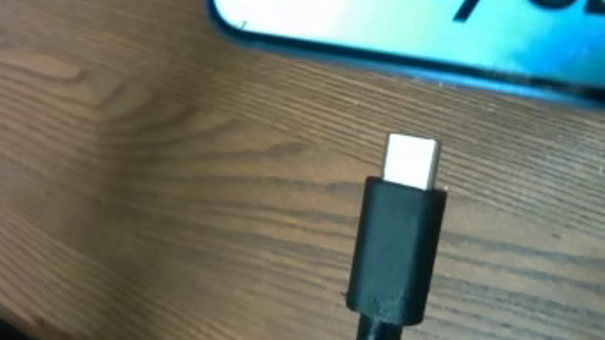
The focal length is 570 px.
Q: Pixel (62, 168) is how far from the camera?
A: I'd estimate 42.1 cm.
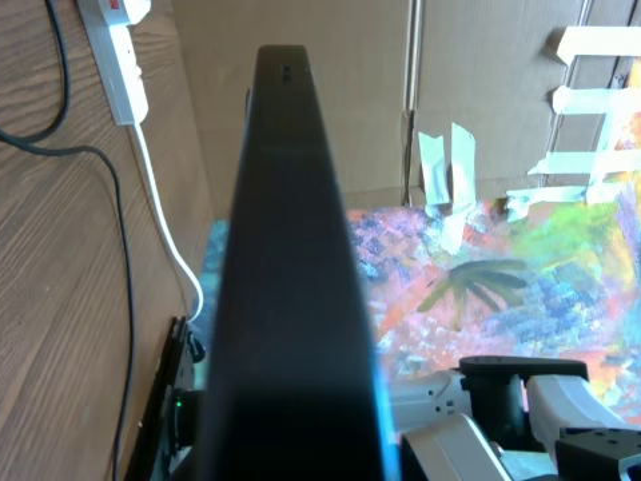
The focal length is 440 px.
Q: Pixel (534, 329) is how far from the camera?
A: I'd estimate 128.2 cm.
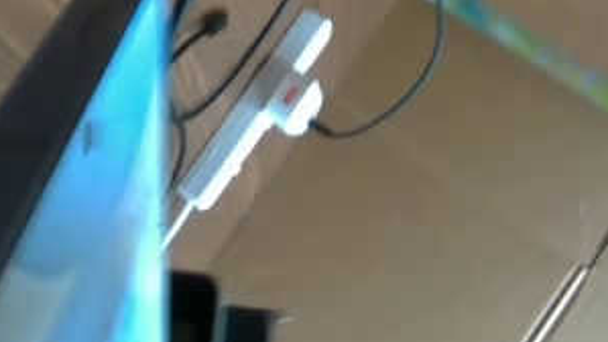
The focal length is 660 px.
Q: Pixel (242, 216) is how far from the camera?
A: I'd estimate 99.9 cm.
